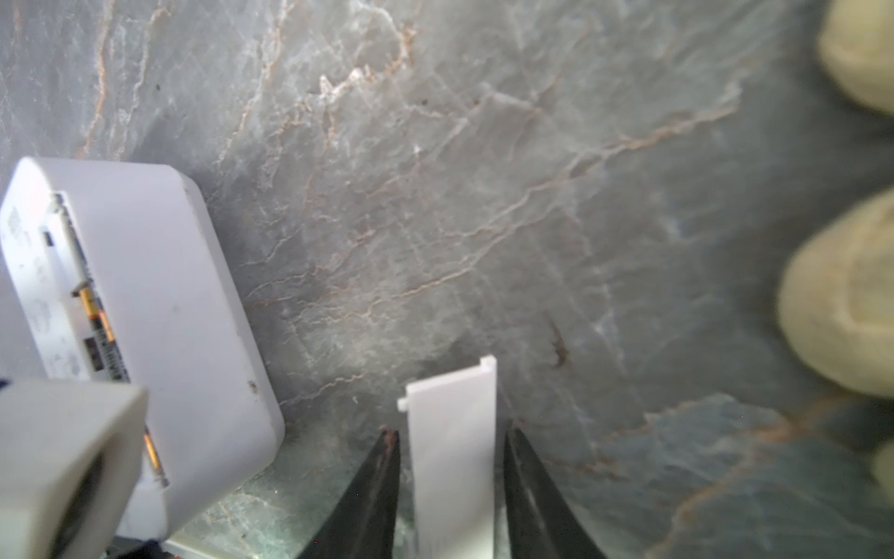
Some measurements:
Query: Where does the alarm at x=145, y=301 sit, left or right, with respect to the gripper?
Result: left
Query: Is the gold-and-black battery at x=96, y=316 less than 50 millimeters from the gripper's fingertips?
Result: no
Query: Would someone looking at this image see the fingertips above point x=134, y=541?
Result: yes
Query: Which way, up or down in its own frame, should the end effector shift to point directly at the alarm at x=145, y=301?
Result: up
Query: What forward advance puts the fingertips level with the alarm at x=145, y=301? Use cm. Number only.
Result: 3.3
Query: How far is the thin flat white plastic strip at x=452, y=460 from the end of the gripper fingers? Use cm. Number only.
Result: 0.4
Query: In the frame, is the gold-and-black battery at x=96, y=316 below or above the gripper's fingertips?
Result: above
